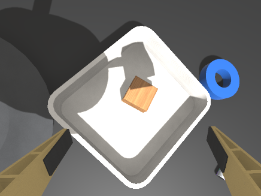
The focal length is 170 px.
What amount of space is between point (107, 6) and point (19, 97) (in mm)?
176

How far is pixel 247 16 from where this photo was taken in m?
0.31

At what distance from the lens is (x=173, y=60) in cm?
23.0

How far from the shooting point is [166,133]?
24.3 centimetres

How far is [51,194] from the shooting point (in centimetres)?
21.1

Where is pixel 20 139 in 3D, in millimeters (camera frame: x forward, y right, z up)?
(209, -124, -48)

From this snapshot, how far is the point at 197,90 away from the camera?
0.23m

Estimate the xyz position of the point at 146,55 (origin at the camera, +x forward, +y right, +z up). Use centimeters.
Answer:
(26.0, 2.7, 6.4)

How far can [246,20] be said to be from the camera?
0.31 m

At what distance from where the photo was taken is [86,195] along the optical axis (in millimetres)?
216

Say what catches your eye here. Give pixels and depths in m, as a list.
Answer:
- block (139, 95): 0.222 m
- tray (121, 121): 0.236 m

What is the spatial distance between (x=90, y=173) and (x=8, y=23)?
8.53 inches

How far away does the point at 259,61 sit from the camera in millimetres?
301
